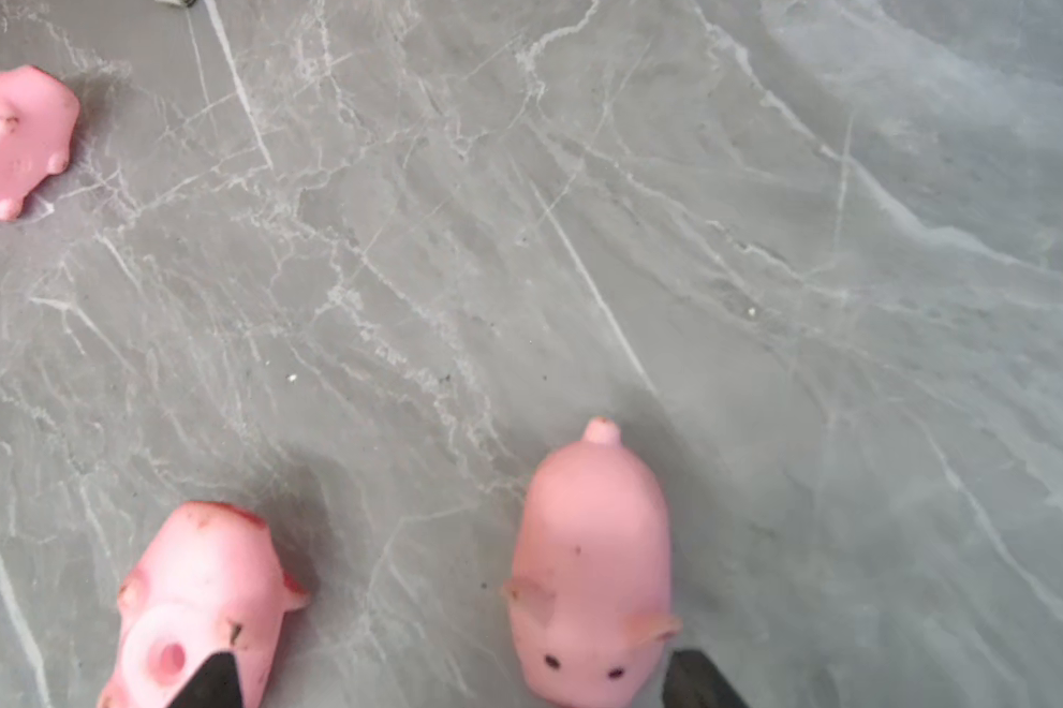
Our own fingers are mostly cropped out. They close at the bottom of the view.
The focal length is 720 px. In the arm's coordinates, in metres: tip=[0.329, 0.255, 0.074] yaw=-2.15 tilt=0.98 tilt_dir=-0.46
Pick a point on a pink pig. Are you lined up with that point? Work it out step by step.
Pink pig: pixel (209, 592)
Going straight down, the gripper lands at: (494, 688)
Offset right in the picture ~ -0.051 m
Offset up in the picture ~ 0.016 m
Picture right, in the arm's axes = (cos(yaw), sin(yaw)) = (cos(-2.15), sin(-2.15)) = (-0.547, -0.837)
Picture up, in the arm's axes = (-sin(yaw), cos(yaw)) = (0.837, -0.547)
Move = offset right * picture right + offset up * picture up = -0.051 * (-0.547, -0.837) + 0.016 * (0.837, -0.547) = (0.041, 0.034) m
New position = tip + move = (0.329, 0.255) + (0.041, 0.034) = (0.370, 0.289) m
Distance to move = sqrt(0.041**2 + 0.034**2) = 0.053 m
Lined up (within 0.02 m)? 0.053 >= 0.02, so no
